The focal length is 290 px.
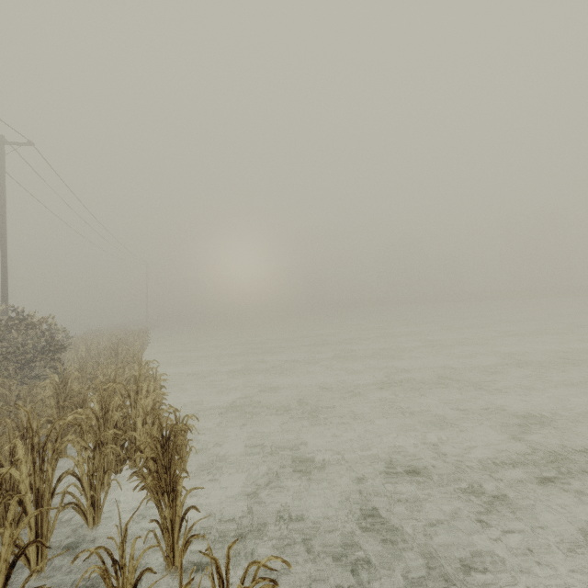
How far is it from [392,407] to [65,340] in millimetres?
18189

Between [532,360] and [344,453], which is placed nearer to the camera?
[344,453]

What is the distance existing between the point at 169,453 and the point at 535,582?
188 inches

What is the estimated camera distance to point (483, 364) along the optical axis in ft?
38.5

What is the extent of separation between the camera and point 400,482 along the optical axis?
4.89m

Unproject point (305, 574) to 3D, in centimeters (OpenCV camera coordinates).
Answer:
(13, 324, 339)

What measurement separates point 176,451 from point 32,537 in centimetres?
183

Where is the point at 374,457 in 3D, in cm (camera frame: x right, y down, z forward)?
(156, 317, 572)

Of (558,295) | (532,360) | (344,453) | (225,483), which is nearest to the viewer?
(225,483)

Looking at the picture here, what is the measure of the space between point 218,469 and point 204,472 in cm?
26

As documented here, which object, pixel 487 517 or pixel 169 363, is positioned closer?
pixel 487 517

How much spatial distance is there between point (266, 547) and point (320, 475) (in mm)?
1678

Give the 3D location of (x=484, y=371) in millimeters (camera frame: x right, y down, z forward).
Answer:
(6961, 2835, 10734)

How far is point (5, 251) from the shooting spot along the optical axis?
1447 centimetres

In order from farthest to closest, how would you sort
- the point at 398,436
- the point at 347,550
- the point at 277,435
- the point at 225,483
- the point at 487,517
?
the point at 277,435 → the point at 398,436 → the point at 225,483 → the point at 487,517 → the point at 347,550

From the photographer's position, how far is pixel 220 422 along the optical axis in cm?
811

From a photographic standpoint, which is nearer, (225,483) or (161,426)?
(161,426)

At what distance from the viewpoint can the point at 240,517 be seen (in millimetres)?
4383

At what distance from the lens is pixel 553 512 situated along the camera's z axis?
13.1ft
